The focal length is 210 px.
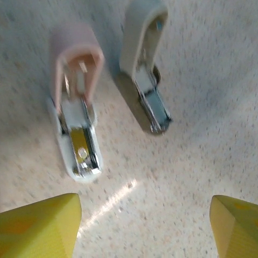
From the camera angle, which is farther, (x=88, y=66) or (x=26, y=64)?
(x=26, y=64)

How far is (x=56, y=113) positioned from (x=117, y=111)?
0.056m

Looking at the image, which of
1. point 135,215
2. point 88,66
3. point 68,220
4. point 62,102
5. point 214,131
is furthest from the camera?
point 214,131

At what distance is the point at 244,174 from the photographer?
0.249 m

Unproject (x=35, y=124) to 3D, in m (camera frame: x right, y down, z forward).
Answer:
(-0.066, -0.003, 0.150)

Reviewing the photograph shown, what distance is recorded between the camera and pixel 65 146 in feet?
0.488

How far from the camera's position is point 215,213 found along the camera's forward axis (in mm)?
85

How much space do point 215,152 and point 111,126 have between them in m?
0.125

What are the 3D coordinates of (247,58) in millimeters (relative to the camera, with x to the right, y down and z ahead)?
(146, -86, 247)

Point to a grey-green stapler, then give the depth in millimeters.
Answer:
(145, 76), 163 millimeters

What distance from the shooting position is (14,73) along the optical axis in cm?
14.4

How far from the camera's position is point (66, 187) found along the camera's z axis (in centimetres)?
16.0

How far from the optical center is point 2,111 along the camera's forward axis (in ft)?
0.465

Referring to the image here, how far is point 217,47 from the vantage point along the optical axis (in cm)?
22.4

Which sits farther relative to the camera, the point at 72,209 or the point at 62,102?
the point at 62,102

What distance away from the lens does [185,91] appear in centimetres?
20.7

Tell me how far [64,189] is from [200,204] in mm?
142

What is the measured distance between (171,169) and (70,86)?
126mm
